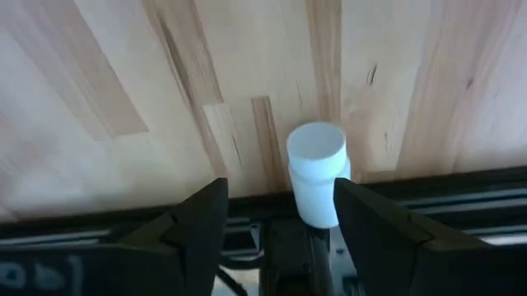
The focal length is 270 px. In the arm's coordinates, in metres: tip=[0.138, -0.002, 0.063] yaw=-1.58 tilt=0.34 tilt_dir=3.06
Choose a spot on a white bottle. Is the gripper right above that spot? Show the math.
White bottle: pixel (319, 160)
Spot straight below the gripper: (282, 96)
Offset right in the image ≈ 0.020 m
Offset up in the image ≈ -0.020 m
Image right, in the arm's axes = (cos(yaw), sin(yaw)) = (cos(-1.58), sin(-1.58)) = (-0.009, -1.000)
Image up, in the arm's axes = (-sin(yaw), cos(yaw)) = (1.000, -0.009)
Move = offset right * image right + offset up * image up = 0.020 * (-0.009, -1.000) + (-0.020) * (1.000, -0.009) = (-0.020, -0.020) m
New position = tip + move = (0.138, -0.002) + (-0.020, -0.020) = (0.118, -0.022) m
Length of the move = sqrt((-0.020)^2 + (-0.020)^2) = 0.028 m
Lined up (within 0.02 m)? 0.028 >= 0.02, so no
